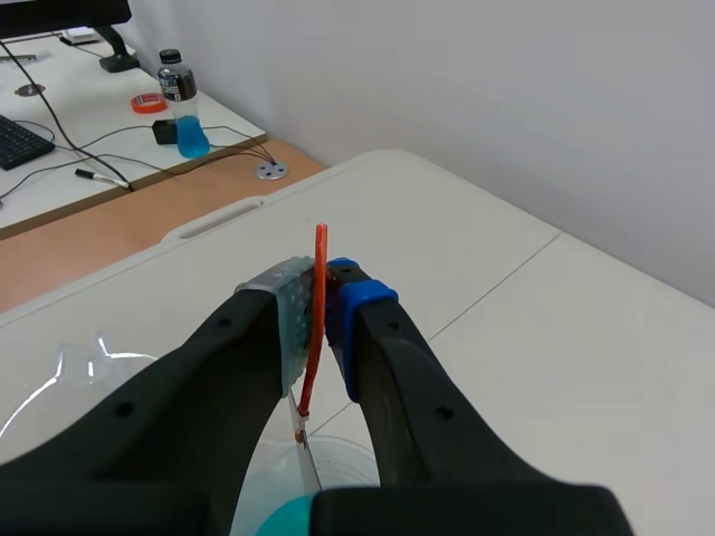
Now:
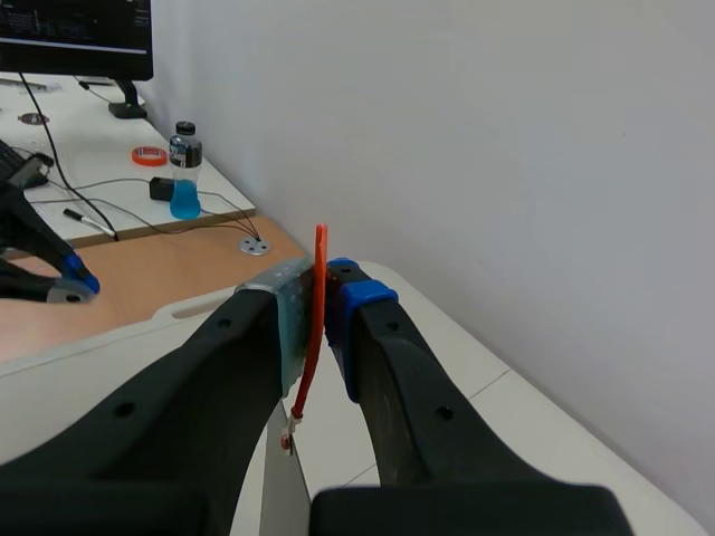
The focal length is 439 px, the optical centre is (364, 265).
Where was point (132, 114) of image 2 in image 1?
[124, 65]
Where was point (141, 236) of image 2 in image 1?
[155, 182]
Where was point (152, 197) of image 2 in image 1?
[159, 142]
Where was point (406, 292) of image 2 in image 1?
[431, 173]
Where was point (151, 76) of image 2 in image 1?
[129, 16]
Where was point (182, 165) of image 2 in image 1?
[177, 99]
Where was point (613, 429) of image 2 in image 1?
[693, 283]
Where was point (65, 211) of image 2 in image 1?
[76, 172]
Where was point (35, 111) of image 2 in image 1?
[28, 82]
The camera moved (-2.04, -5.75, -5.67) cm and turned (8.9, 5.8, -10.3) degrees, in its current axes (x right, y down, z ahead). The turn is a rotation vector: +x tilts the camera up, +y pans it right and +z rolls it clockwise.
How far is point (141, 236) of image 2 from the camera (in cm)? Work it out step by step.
In image 1: (155, 182)
Lens distortion: small
With the camera's turn undone = (155, 182) rotated by (-8.9, -5.8, 10.3) degrees = (117, 207)
Parallax in y = 207 − 236 = -29 px
Pixels from centre = 207 − 265 = -58 px
Depth = (focal length × move down − pixels from centre × move ahead) ÷ parallax = (439 × (-5.75) − (-58) × (-5.67)) ÷ (-29) = (-2524.25 − 328.86) ÷ (-29) = -2853.11 ÷ (-29) = 98.4 cm
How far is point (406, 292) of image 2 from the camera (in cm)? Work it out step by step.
In image 1: (431, 173)
Lens distortion: small
With the camera's turn undone = (431, 173) rotated by (-8.9, -5.8, 10.3) degrees = (394, 252)
Parallax in y = 252 − 292 = -40 px
Pixels from centre = 252 − 265 = -13 px
Depth = (focal length × move down − pixels from centre × move ahead) ÷ parallax = (439 × (-5.75) − (-13) × (-5.67)) ÷ (-40) = (-2524.25 − 73.71) ÷ (-40) = -2597.96 ÷ (-40) = 64.9 cm
